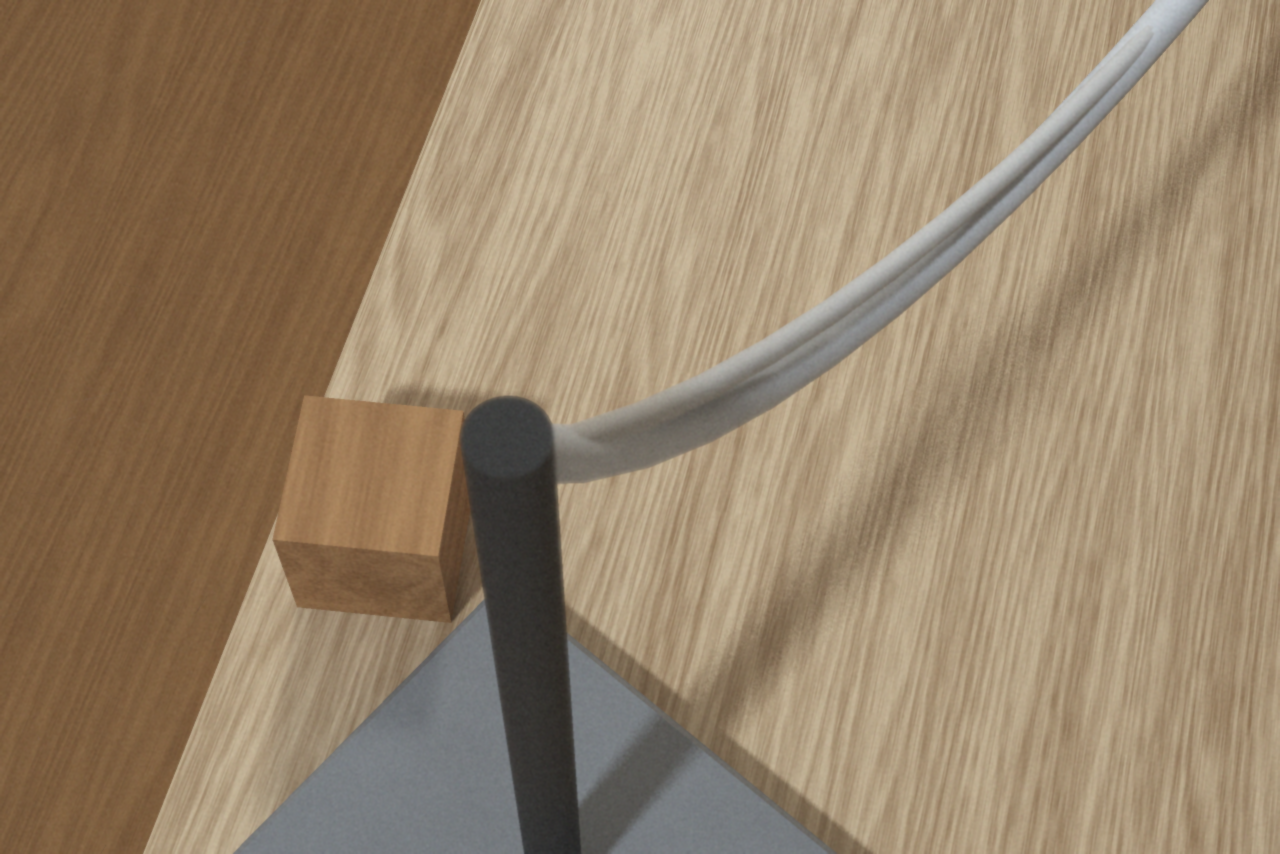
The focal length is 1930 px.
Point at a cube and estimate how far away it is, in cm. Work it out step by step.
Location: (374, 509)
Edges: (362, 613), (383, 403)
Span in the image = √((383 − 362)² + (613 − 403)²) = 211 px
Real span ≈ 5.7 cm
Distance = focal length × real span ÷ span in the image = 1930 × 5.7 ÷ 211 = 52.1 cm
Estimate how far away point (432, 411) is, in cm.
49.2
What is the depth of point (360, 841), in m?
0.464
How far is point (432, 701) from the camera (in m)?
0.482
